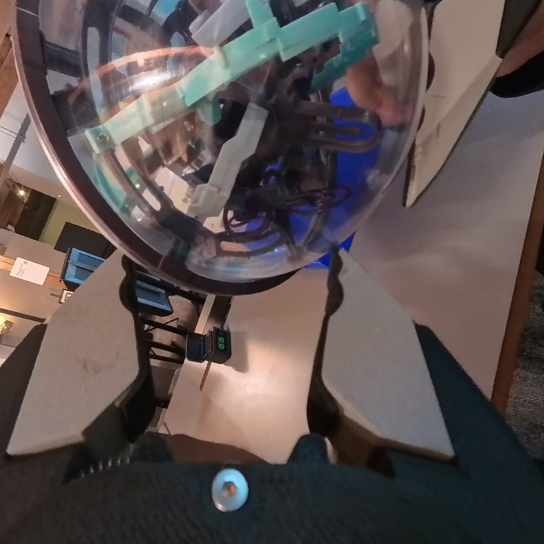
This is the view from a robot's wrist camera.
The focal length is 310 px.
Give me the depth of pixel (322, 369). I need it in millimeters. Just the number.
77
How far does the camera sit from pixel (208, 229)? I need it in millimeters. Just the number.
110
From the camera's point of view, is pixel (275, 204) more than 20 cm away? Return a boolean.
False
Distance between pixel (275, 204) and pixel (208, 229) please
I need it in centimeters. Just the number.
2.7
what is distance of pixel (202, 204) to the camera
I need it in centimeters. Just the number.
10.4
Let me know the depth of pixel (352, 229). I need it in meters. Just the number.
0.134
